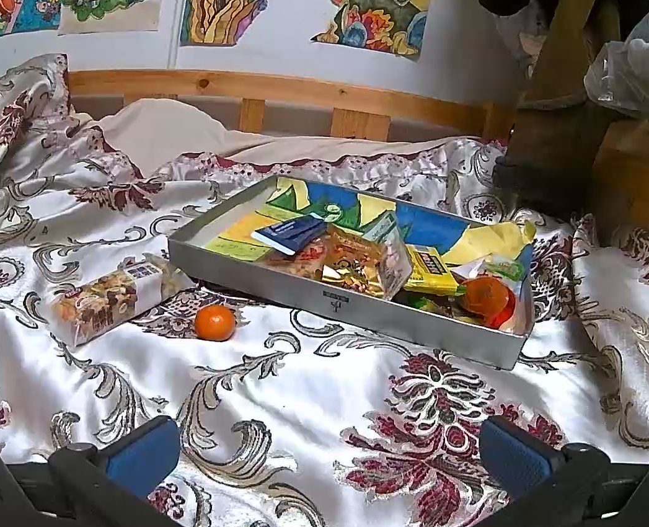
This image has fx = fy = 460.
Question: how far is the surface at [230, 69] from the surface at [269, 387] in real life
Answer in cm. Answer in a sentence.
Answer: The vector from the surface at [269, 387] to the surface at [230, 69] has a length of 84.5 cm.

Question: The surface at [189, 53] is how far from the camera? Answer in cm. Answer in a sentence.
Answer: The camera sees the surface at [189, 53] at a depth of 93.0 cm.

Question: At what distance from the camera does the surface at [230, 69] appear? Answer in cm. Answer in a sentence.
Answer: The picture puts the surface at [230, 69] at a depth of 95.1 cm.

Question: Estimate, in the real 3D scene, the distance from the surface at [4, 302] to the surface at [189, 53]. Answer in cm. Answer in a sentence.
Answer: As the crow flies, the surface at [4, 302] to the surface at [189, 53] is 78.4 cm.

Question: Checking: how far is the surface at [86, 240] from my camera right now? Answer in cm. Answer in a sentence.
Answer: Along the camera's viewing axis, the surface at [86, 240] is 51.3 cm out.

